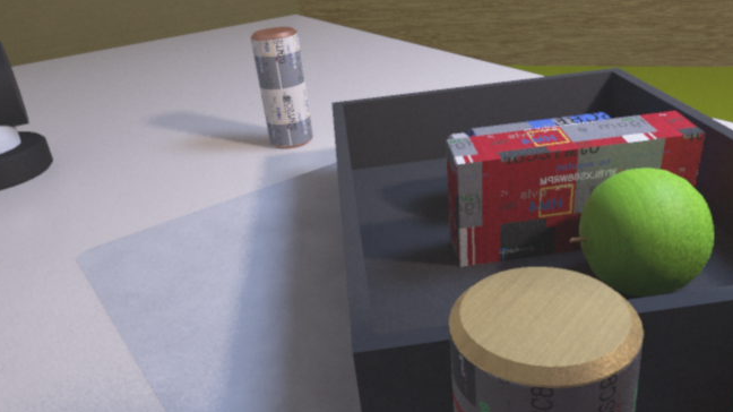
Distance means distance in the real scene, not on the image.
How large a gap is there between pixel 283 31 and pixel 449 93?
20.8cm

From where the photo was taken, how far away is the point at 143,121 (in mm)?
922

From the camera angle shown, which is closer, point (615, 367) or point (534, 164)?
point (615, 367)

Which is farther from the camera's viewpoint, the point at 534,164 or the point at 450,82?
the point at 450,82

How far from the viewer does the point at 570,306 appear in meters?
0.219

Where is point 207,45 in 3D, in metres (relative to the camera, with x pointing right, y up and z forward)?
(-0.352, 0.355, 1.408)

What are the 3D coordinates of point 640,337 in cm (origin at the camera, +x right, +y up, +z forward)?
(9.1, -4.4, 20.5)

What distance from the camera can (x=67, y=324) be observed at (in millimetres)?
467

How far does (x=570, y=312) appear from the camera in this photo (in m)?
0.216

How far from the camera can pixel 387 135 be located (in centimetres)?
65.1

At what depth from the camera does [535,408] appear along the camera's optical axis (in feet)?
0.645

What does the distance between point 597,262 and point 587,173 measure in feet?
0.241

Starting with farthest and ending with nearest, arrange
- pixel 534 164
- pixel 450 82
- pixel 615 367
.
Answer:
pixel 450 82
pixel 534 164
pixel 615 367

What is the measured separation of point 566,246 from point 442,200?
137 millimetres

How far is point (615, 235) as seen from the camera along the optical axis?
0.378 meters

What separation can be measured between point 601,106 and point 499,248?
275mm

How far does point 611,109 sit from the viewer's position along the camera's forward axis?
65.2cm
